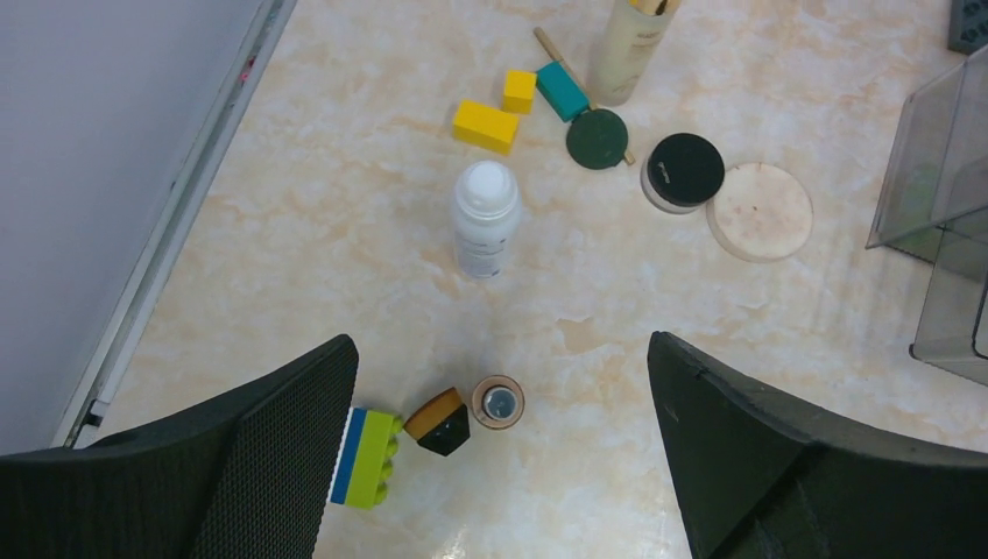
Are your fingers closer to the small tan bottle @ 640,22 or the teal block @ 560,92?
small tan bottle
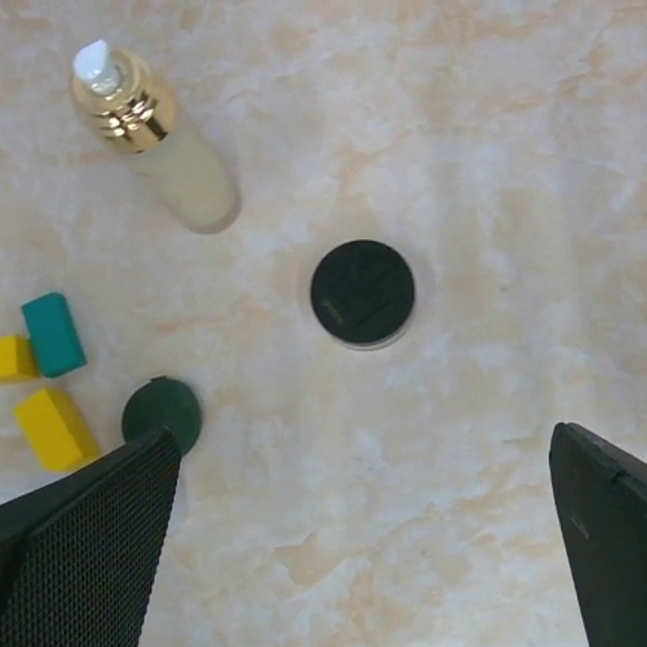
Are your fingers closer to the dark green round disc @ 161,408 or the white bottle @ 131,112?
white bottle
